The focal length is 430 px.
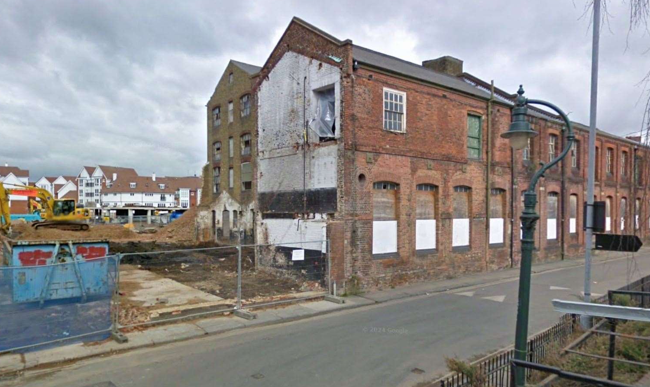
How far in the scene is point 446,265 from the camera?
19.5 m

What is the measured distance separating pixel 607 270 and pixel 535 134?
20.5 meters

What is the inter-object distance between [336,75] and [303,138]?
2917 millimetres

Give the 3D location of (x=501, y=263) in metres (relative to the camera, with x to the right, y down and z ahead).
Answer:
(9.19, 3.65, 22.66)

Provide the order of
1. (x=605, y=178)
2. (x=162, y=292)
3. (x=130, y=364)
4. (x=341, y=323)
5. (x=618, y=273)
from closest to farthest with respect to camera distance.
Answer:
(x=130, y=364) → (x=341, y=323) → (x=162, y=292) → (x=618, y=273) → (x=605, y=178)

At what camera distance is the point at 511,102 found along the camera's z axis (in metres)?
25.4

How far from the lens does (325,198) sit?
1645cm

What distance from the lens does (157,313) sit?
12.4 meters

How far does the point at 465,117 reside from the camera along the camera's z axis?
67.8ft

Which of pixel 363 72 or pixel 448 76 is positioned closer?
pixel 363 72

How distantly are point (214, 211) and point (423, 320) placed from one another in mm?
32516

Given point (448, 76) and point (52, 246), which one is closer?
point (52, 246)

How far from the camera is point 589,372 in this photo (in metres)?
5.93

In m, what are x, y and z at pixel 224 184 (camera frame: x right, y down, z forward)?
(-9.55, -0.89, 40.63)

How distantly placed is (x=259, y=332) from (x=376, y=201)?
7680 millimetres

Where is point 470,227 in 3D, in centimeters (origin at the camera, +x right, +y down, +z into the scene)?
(699, 165, 2085)

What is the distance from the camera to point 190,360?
8.80 meters

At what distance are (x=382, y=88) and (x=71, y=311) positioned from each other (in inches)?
504

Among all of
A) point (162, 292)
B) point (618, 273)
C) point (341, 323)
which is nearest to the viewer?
point (341, 323)

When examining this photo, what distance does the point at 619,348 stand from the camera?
6.42m

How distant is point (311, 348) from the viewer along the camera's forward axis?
31.6ft

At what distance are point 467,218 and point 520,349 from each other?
601 inches
